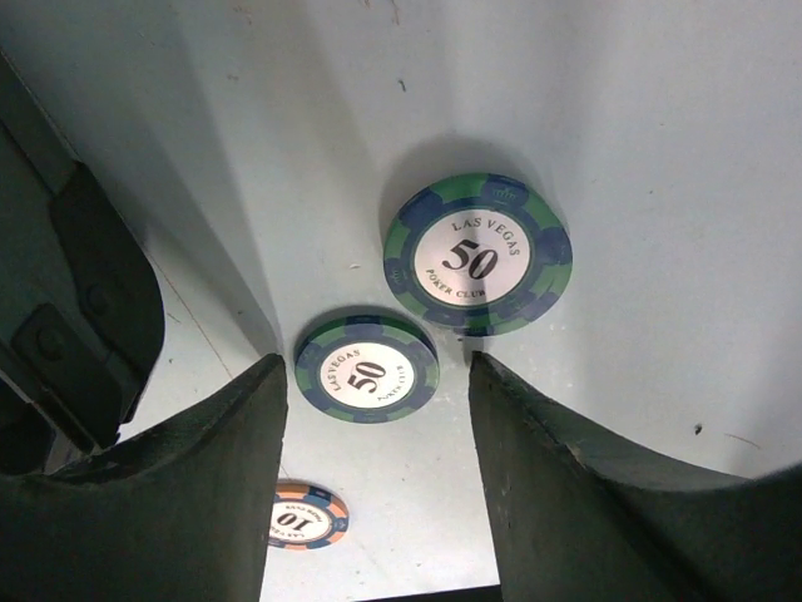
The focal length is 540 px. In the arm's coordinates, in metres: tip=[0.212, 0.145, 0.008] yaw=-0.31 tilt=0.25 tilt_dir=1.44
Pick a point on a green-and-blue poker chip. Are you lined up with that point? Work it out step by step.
Green-and-blue poker chip: pixel (365, 366)
Where the gripper would land: (377, 365)
Offset right in the picture ≈ -0.004 m
Offset up in the picture ≈ -0.001 m
Picture right, in the arm's axes = (cos(yaw), sin(yaw)) = (cos(-0.31), sin(-0.31)) = (0.952, -0.305)
Picture up, in the arm's axes = (-sin(yaw), cos(yaw)) = (0.305, 0.952)
Move = offset right × picture right + offset up × picture up = -0.004 × (0.952, -0.305) + (-0.001) × (0.305, 0.952) = (-0.004, 0.000) m
Goal = tip + move = (0.212, 0.145) + (-0.004, 0.000) = (0.208, 0.145) m
Distance to move = √((-0.004)² + 0.000²) = 0.004 m
Lined up (within 0.02 m)? 0.004 < 0.02, so yes
